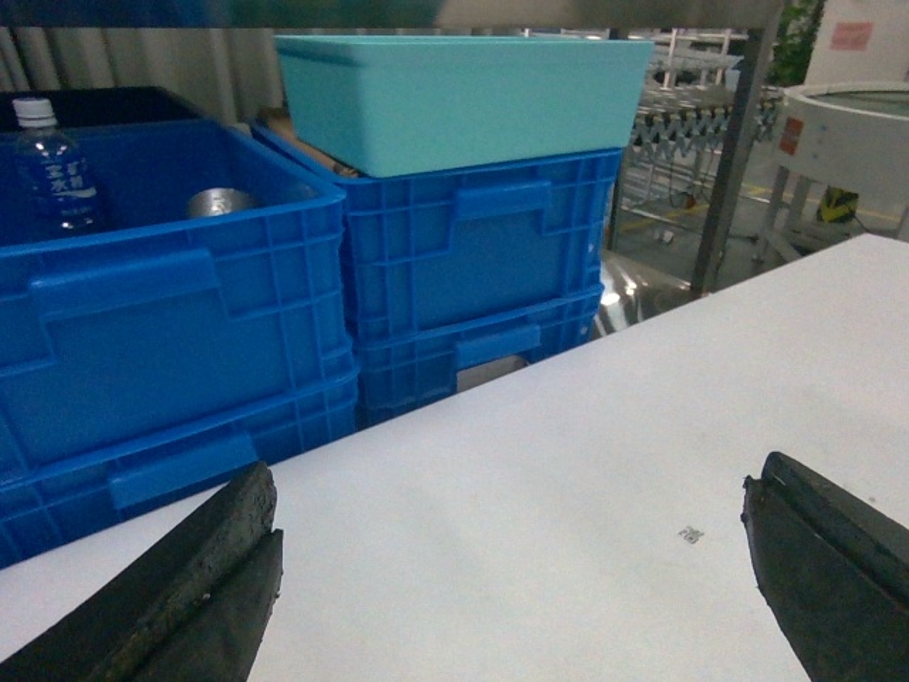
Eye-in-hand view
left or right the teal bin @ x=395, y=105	left
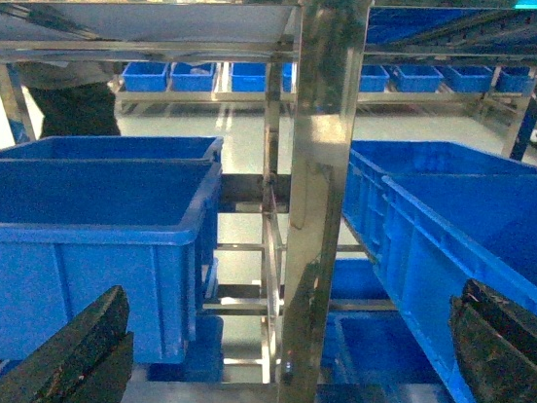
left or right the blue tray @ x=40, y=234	left
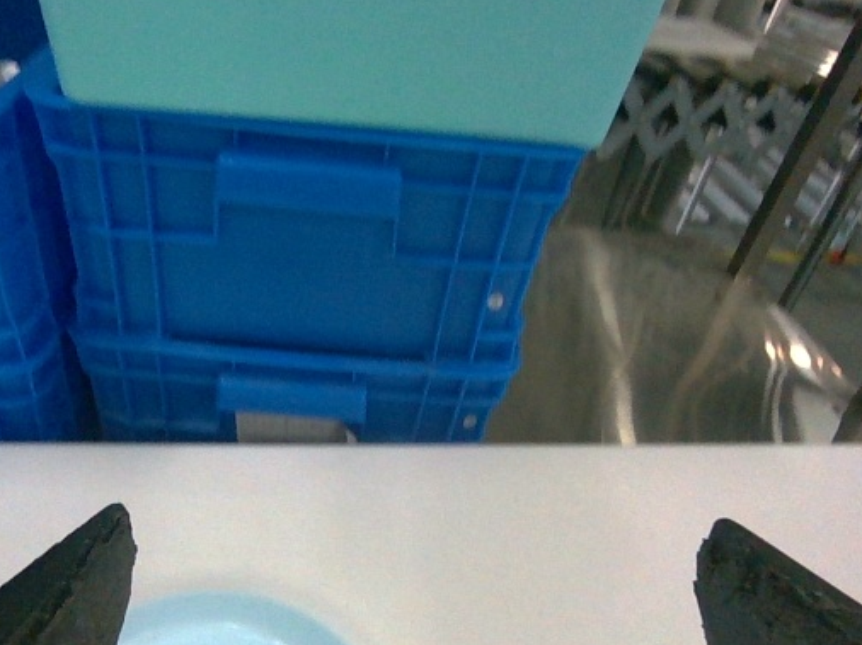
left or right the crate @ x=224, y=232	left
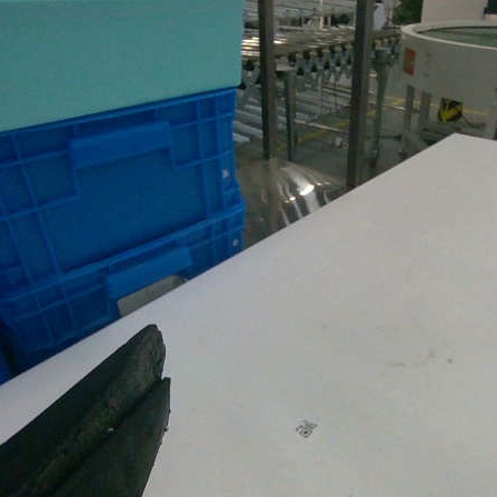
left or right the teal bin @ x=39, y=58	left
